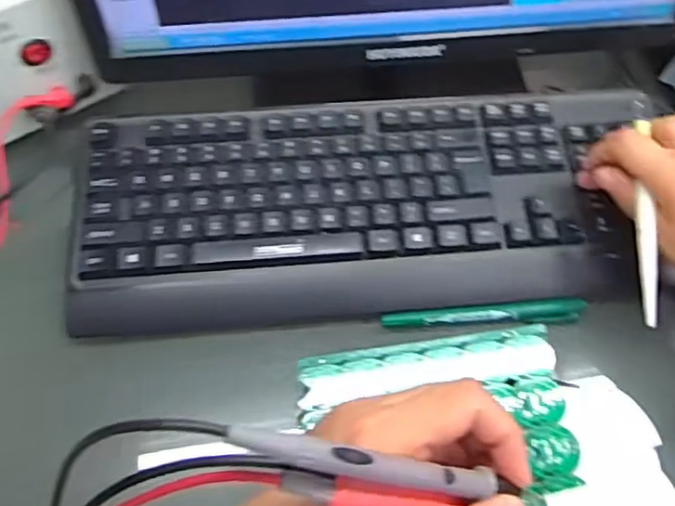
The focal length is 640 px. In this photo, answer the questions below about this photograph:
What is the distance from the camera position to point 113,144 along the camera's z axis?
45.8 cm

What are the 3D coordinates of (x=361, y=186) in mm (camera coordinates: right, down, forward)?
(17, -48, 445)

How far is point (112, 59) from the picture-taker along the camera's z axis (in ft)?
1.45

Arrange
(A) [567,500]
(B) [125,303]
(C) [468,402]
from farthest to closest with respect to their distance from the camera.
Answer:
(B) [125,303], (A) [567,500], (C) [468,402]

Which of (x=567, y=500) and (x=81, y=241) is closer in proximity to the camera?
(x=567, y=500)

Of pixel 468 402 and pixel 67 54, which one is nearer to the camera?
pixel 468 402

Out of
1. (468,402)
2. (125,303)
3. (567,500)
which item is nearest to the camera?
(468,402)

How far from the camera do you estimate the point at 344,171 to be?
44.7 centimetres

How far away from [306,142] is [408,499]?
27.9 cm

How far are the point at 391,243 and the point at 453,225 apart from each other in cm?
4.5

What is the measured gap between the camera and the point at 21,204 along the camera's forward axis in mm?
456

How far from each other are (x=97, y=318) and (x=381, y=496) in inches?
10.38

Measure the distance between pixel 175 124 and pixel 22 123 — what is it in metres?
0.11

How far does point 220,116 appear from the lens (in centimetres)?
46.4

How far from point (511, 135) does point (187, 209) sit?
9.48 inches

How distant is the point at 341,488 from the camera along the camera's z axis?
0.23m

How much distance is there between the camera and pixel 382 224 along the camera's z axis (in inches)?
17.14

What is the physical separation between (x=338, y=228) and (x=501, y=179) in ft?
0.42

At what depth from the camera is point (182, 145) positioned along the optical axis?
0.46 metres

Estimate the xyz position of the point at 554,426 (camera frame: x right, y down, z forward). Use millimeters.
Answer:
(103, 81, 304)

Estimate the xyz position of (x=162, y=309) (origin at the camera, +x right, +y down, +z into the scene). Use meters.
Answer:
(-0.117, 0.036, 0.434)

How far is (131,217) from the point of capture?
43.6 cm

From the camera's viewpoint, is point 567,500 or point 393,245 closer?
point 567,500
